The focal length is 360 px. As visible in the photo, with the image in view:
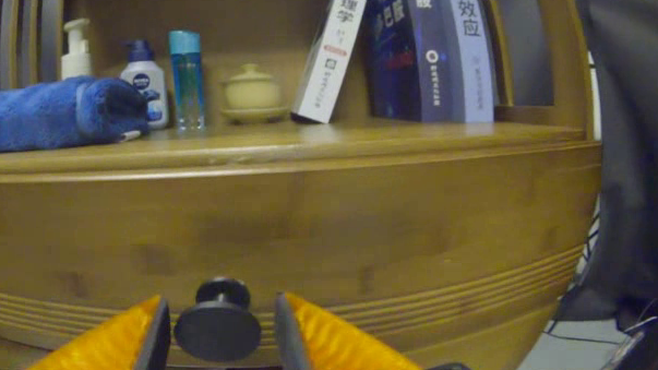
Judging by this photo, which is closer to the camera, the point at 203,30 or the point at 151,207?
the point at 151,207

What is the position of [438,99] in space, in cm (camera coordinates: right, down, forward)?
(11.2, -9.1, 33.3)

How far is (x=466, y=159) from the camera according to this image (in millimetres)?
183

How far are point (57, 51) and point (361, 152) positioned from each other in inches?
19.38

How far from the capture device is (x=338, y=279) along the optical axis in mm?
182

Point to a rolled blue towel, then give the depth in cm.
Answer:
(40,115), 18.8 cm

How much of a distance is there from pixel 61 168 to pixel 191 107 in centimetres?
28.7

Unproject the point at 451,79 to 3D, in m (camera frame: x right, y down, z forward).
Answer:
(0.127, -0.113, 0.325)

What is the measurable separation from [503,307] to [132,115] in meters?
0.354

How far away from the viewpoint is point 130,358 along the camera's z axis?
0.087 metres

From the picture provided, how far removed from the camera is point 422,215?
0.183m

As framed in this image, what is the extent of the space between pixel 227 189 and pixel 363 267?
85 millimetres

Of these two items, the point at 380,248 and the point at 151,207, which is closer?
the point at 151,207

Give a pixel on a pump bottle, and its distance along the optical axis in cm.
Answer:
[76,49], 35.4 cm

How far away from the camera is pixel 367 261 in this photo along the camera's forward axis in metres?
0.183

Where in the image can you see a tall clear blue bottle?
[186, 79]

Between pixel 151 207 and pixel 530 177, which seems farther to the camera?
pixel 530 177

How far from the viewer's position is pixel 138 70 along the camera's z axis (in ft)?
1.268

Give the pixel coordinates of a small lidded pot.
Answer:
(252, 94)

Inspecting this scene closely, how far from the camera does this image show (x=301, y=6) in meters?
0.479

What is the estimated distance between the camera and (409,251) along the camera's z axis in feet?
0.615
